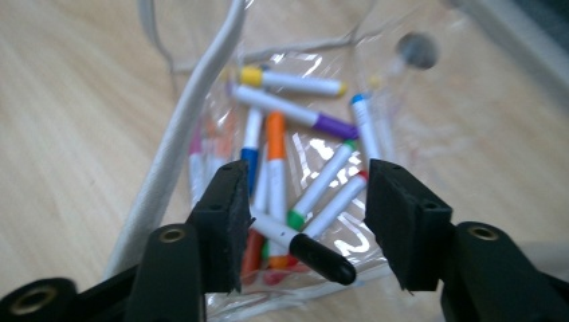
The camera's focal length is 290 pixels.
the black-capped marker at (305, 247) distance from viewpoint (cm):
21.5
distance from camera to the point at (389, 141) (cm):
30.1
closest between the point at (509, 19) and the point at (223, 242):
point at (223, 242)
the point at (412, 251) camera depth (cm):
7.3
